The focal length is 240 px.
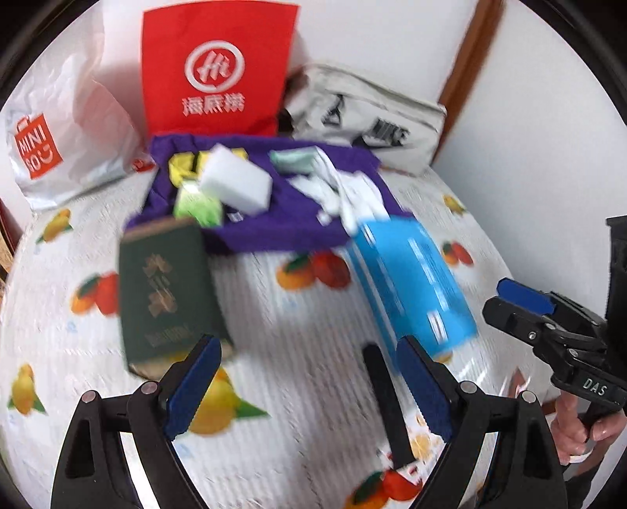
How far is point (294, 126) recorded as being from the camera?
1.318 ft

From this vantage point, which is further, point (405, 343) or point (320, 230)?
point (320, 230)

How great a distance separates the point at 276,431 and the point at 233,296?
0.13m

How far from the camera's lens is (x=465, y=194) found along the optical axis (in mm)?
571

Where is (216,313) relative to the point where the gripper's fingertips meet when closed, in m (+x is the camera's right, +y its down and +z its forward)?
(-0.062, -0.007, 0.021)

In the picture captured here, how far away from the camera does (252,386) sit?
182 mm

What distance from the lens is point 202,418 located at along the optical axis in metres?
0.15

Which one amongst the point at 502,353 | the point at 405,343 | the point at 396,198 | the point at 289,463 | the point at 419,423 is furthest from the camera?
the point at 396,198

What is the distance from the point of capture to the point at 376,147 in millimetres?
392

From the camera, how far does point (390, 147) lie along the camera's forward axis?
396mm

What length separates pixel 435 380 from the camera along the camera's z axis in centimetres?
7.3

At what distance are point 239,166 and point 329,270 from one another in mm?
156

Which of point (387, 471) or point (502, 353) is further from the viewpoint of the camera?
point (502, 353)

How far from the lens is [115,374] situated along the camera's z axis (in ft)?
0.49

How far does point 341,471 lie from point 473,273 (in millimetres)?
344

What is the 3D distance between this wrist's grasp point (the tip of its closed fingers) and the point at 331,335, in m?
0.10

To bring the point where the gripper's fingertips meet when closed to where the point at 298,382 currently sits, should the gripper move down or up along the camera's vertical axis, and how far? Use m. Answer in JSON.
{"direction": "down", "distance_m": 0.061}

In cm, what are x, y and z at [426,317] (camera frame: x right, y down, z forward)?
(10.2, 4.0, 19.0)

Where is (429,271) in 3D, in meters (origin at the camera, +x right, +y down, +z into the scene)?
(0.118, 0.000, 0.217)

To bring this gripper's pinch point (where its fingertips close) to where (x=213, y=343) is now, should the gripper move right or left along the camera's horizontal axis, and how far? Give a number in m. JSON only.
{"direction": "left", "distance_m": 0.044}

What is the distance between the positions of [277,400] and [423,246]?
20.9 cm

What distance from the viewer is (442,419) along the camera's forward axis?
0.06 m

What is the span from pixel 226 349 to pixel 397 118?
461 mm

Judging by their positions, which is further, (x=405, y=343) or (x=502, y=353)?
(x=502, y=353)

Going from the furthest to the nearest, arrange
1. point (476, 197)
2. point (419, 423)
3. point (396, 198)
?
point (476, 197) → point (396, 198) → point (419, 423)

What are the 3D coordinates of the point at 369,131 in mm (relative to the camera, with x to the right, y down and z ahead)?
(107, -250, 369)

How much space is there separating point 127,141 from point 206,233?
0.840 feet
